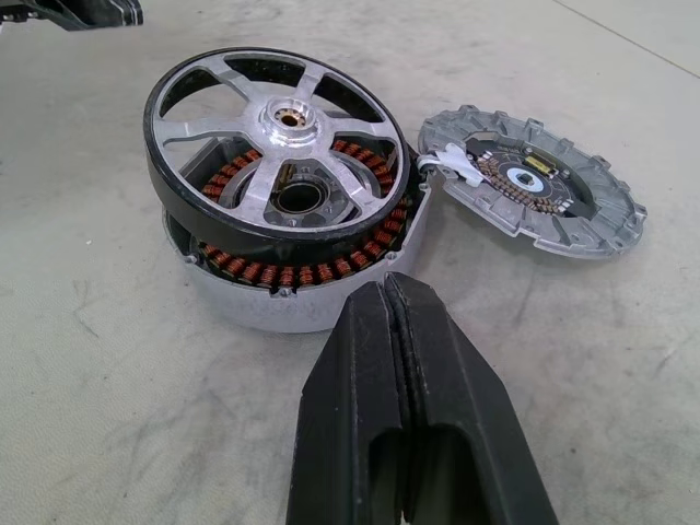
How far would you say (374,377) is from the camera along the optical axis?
62 mm

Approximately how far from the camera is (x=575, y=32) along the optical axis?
0.867 ft

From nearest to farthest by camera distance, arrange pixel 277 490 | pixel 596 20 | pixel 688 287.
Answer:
pixel 277 490 → pixel 688 287 → pixel 596 20

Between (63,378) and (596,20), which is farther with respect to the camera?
(596,20)

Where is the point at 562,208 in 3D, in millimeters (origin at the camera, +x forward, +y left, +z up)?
(157, -80, 20)

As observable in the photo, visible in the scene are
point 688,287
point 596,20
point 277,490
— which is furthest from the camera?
point 596,20

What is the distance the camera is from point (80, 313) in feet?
0.47

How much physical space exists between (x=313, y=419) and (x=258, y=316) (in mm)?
66

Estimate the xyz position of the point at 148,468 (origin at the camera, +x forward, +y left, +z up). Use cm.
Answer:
(11.2, 5.3, -5.5)

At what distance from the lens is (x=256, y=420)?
0.12m

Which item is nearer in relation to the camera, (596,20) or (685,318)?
(685,318)

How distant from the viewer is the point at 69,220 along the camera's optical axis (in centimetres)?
16.4

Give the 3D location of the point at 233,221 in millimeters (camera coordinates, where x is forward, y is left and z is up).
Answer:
(112, 29, 11)

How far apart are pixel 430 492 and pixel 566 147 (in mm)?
167

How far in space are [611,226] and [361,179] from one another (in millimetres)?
94

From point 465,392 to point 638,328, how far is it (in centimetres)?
10.5

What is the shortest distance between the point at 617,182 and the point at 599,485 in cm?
11.6

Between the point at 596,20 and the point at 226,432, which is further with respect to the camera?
the point at 596,20

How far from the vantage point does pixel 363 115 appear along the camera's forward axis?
5.88 inches

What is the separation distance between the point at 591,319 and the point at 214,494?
122mm

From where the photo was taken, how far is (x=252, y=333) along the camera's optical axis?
0.449ft

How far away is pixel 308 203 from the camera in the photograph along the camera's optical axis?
12.8 centimetres

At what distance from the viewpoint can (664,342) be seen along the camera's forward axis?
13.1 cm
